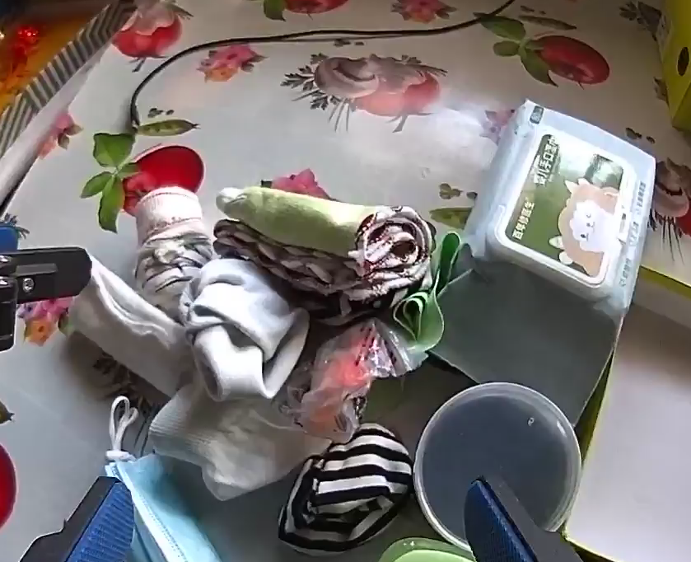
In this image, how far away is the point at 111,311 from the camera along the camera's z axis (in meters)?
0.27

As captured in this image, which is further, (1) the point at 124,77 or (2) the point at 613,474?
(1) the point at 124,77

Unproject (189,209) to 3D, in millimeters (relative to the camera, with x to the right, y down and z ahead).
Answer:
(-94, -45, 297)

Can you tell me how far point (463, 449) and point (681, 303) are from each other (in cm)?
17.3

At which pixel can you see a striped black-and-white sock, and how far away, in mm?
(351,488), 212 mm

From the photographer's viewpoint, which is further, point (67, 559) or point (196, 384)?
point (196, 384)

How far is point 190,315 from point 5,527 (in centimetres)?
20.6

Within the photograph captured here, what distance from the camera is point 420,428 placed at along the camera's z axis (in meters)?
0.25

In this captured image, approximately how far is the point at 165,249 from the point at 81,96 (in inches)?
9.15

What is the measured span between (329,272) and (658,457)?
0.678 ft

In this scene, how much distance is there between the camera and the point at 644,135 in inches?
13.26

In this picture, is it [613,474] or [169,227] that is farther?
[169,227]

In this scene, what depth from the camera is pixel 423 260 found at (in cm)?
24.8

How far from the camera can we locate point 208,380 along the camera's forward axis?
21.5 cm

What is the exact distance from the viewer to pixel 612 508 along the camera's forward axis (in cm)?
22.1

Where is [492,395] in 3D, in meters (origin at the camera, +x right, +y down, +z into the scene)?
(0.061, 0.045, 0.199)

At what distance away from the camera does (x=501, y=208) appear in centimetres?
23.6

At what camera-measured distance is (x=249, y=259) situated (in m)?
0.26

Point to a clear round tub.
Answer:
(499, 455)
